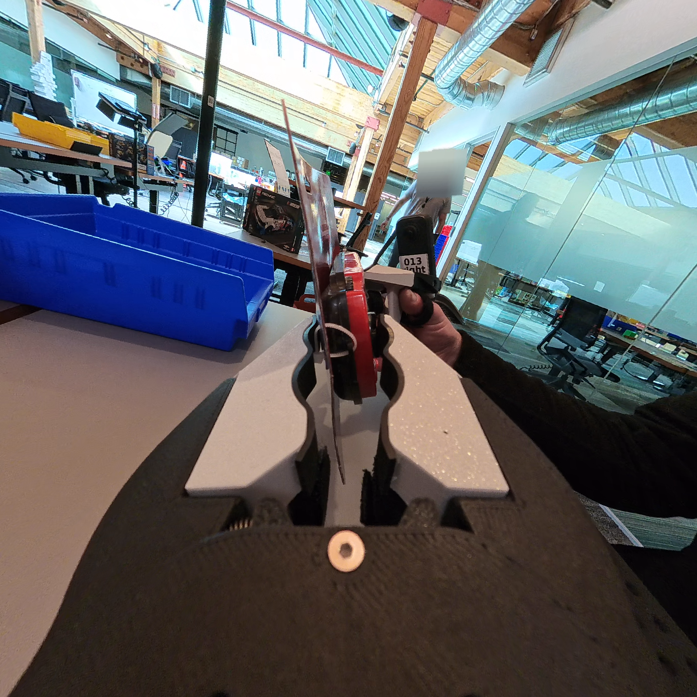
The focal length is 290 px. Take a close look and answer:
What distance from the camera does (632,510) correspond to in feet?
1.16

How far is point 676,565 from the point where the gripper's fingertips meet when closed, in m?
0.41

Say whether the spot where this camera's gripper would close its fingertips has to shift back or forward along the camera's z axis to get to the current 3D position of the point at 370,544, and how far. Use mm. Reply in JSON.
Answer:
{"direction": "back", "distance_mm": 102}

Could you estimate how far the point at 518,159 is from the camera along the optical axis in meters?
3.38

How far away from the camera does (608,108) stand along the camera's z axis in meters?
2.73

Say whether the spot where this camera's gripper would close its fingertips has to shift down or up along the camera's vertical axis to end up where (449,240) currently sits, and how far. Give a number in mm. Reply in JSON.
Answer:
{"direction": "up", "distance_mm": 1515}

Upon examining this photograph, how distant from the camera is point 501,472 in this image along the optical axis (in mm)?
66

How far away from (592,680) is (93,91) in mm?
7141

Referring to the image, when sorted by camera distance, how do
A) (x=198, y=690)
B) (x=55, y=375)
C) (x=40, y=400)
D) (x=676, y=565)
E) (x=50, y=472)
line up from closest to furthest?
(x=198, y=690) < (x=50, y=472) < (x=40, y=400) < (x=55, y=375) < (x=676, y=565)

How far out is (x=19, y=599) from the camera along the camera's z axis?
0.14 m

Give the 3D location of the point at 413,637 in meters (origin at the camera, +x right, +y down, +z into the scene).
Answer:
(0.009, 0.040, 0.040)

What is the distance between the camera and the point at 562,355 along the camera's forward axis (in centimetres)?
311.8

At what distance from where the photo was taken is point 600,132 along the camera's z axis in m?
2.74

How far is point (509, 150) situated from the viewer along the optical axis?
3.61m

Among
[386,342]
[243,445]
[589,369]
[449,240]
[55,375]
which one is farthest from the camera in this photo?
[449,240]

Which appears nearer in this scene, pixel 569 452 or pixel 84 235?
pixel 84 235

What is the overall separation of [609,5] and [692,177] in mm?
1958

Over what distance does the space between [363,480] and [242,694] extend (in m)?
0.24

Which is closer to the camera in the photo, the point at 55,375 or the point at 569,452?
the point at 55,375

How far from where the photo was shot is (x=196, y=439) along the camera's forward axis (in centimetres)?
7.3

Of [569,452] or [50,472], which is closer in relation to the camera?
[50,472]

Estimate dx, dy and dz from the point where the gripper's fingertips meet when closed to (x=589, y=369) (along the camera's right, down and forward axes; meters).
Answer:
(2.331, 0.221, 2.683)

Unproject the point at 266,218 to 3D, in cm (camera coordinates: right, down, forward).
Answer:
(-47.0, -74.4, 167.1)

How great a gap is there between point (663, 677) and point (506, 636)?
26.4 centimetres

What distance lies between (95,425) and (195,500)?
0.23m

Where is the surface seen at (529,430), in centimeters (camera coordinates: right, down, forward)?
(22.2, 10.0, 35.9)

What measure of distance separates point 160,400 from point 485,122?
5.19 metres
